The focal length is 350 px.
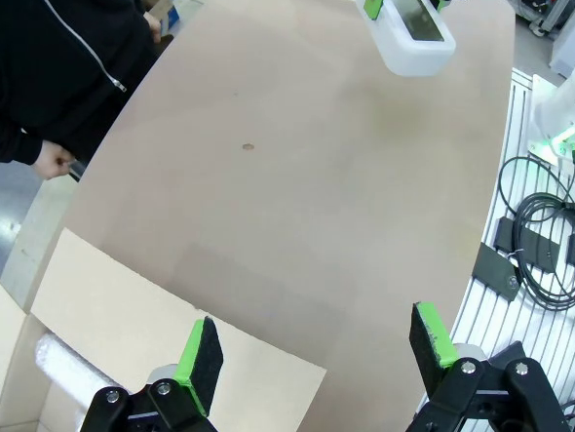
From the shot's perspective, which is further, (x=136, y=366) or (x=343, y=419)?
(x=343, y=419)

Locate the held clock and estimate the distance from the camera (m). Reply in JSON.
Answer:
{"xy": [416, 34], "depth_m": 0.308}

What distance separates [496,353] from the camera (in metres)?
0.522

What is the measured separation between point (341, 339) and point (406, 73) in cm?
32.1

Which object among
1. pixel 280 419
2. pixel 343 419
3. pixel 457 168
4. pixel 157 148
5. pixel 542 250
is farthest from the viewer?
pixel 542 250

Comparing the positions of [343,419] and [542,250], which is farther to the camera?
[542,250]

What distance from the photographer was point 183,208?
1.580 feet

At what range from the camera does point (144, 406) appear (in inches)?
3.54

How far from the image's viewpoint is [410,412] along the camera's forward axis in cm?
38.4

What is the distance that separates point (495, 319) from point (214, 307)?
483 millimetres

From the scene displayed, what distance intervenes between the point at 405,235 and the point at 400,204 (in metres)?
0.044

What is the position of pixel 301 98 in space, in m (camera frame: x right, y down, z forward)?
(0.021, -0.178, 0.518)

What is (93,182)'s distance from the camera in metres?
0.506

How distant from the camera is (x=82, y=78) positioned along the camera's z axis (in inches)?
20.56

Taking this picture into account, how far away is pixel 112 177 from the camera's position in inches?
19.90

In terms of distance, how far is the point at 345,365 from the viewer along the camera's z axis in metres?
0.409

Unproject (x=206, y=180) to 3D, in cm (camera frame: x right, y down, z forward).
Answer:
(-11.6, -5.0, 49.1)

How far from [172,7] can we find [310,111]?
1.707m
